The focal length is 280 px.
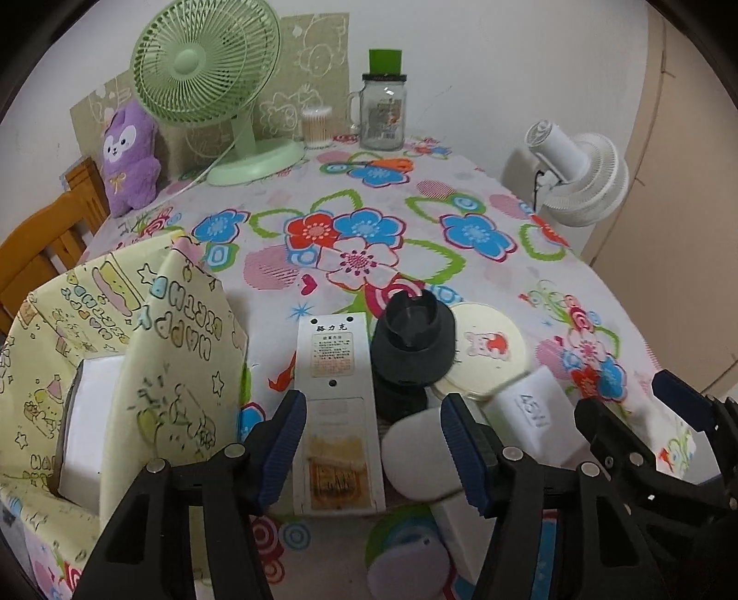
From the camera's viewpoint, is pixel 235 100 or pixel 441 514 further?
pixel 235 100

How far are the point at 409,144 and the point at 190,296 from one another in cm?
48.6

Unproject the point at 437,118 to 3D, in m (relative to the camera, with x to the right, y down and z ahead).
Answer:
(0.150, -0.462, 0.510)

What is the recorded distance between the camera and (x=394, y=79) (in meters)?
0.317

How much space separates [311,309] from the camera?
0.206 m

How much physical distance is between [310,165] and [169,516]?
44.4 cm

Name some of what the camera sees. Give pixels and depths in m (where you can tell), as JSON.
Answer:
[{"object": "purple plush toy", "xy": [129, 157]}, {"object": "yellow patterned box", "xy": [138, 350], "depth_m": 0.073}, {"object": "cotton swab tub", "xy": [315, 127], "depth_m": 0.403}, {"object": "long white remote", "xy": [336, 415], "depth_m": 0.139}, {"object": "round cream lid", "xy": [486, 352], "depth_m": 0.174}, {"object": "white adapter box", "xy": [539, 415], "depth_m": 0.130}]

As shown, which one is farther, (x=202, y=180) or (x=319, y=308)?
(x=202, y=180)

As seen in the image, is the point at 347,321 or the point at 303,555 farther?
the point at 347,321

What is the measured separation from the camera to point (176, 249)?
102mm

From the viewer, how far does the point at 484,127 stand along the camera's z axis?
54.4 centimetres

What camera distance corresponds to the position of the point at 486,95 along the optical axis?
0.470 m

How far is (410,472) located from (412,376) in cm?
5.7

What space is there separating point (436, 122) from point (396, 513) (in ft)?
2.274

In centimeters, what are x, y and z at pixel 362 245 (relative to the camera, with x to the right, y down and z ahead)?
(-0.9, -7.0, 25.2)

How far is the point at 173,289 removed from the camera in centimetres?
9.7

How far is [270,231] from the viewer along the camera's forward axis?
268 mm

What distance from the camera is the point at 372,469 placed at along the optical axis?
122mm
